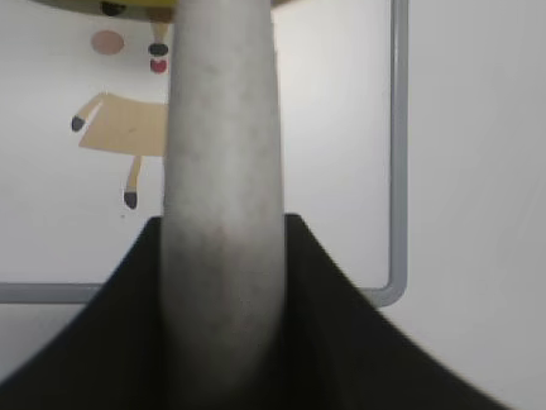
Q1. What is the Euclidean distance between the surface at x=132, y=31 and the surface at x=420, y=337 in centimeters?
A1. about 18.1 cm

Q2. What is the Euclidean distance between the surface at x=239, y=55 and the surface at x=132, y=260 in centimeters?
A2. about 3.8 cm

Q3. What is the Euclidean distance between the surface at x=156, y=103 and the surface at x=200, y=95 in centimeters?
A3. about 17.1 cm

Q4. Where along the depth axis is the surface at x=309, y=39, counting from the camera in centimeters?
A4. about 26.8 cm

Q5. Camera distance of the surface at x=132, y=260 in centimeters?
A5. about 10.4 cm

